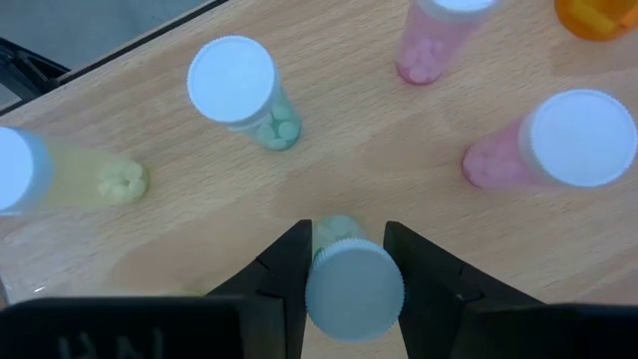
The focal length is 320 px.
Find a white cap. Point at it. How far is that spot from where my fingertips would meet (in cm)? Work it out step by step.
Where the fingertips would meet: pixel (351, 238), depth ≈ 11.0 cm
White cap: pixel (233, 79), depth ≈ 9.3 cm
Ahead = object depth - fingertip depth = 9.3 - 11.0 = -1.7 cm
Right of the fingertips ≈ -3.5 cm
Down from the fingertips ≈ -4.9 cm
Straight-line distance = √(ahead² + right² + down²) = √((-1.7)² + (-3.5)² + (-4.9)²) = 6.3 cm
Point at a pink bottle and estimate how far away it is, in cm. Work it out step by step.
Pixel: (565, 146)
Edge pixels: (549, 99), (550, 185)
Size in pixels = √((550 - 549)² + (185 - 99)²) = 86 px
Physical size ≈ 2.3 cm
Depth = focal length × physical size / size in pixels = 320 × 2.3 / 86 = 8.6 cm
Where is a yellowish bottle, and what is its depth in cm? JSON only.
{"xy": [58, 175], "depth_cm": 10.8}
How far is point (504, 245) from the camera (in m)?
0.14
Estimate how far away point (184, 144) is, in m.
0.16
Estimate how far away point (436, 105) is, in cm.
14.9
